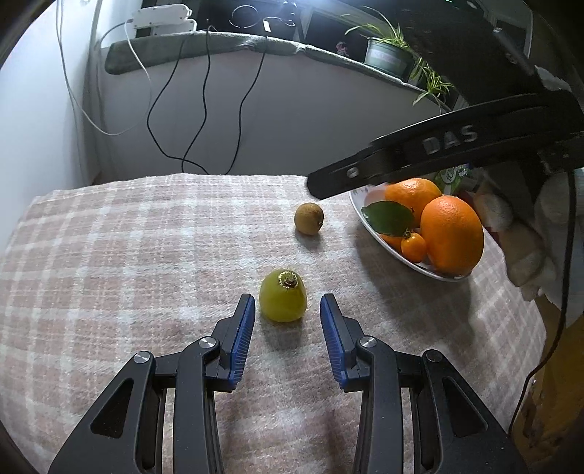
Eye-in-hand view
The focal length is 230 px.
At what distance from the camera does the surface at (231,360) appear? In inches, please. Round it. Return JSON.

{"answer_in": 3}

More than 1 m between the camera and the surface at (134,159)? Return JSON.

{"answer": false}

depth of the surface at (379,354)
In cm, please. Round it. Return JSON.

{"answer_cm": 7}

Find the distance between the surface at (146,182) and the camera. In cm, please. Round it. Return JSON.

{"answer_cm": 21}

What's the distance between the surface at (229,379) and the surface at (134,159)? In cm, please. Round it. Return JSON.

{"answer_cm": 54}

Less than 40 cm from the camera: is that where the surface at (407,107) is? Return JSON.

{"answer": false}

